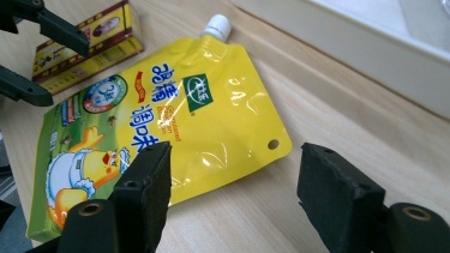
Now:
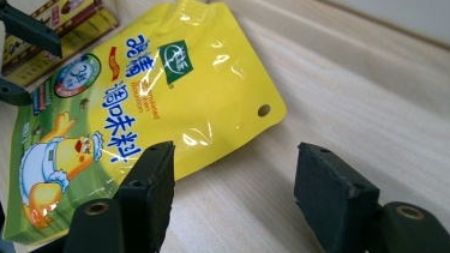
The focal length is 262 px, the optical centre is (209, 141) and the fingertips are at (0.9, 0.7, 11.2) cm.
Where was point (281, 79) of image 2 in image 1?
[287, 117]
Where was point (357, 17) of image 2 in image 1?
[353, 72]
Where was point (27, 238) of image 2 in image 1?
[47, 237]
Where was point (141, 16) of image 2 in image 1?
[165, 46]
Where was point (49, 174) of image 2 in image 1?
[76, 181]
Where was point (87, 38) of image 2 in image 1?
[113, 60]
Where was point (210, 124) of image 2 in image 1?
[226, 151]
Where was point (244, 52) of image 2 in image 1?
[257, 91]
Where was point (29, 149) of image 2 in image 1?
[57, 156]
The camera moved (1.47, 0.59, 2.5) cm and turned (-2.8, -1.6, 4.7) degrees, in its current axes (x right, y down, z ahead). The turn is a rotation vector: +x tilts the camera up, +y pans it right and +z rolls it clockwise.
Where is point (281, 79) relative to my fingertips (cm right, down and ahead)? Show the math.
Same point in image 1: (287, 117)
Lens distortion: small
With the camera's turn undone = (287, 117) rotated by (2.8, 1.6, -4.7) degrees = (293, 97)
Shift in y = 97 − 79 = 18 px
Pixels from centre = 97 − 141 = -44 px
Depth = (focal length × move down − pixels from centre × move ahead) ÷ shift = (262 × 0.59 − (-44) × 2.5) ÷ 18 = (154.58 − (-110)) ÷ 18 = 264.58 ÷ 18 = 14.7 cm
Right of the camera = (x − centre x) × depth ÷ focal length = (281 − 209) × 14.7 ÷ 262 = 4.0 cm
Down from the camera = (y − centre y) × depth ÷ focal length = (79 − 141) × 14.7 ÷ 262 = -3.5 cm
Offset = (right, down, depth) − fingertips = (4.0, -3.5, 14.7) − (0.9, 0.7, 11.2) = (3.1, -4.2, 3.5) cm
Between the fingers? no
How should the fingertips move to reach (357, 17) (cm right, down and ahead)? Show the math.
Same point in image 1: (353, 72)
Lens distortion: small
With the camera's turn undone = (353, 72) rotated by (2.8, 1.6, -4.7) degrees = (358, 45)
Shift in y = 45 − 17 = 28 px
Pixels from centre = 45 − 141 = -96 px
Depth = (focal length × move down − pixels from centre × move ahead) ÷ shift = (262 × 0.59 − (-96) × 2.5) ÷ 28 = (154.58 − (-240)) ÷ 28 = 394.58 ÷ 28 = 14.1 cm
Right of the camera = (x − centre x) × depth ÷ focal length = (357 − 209) × 14.1 ÷ 262 = 8.0 cm
Down from the camera = (y − centre y) × depth ÷ focal length = (17 − 141) × 14.1 ÷ 262 = -6.7 cm
Offset = (right, down, depth) − fingertips = (8.0, -6.7, 14.1) − (0.9, 0.7, 11.2) = (7.1, -7.4, 2.9) cm
Between the fingers? no
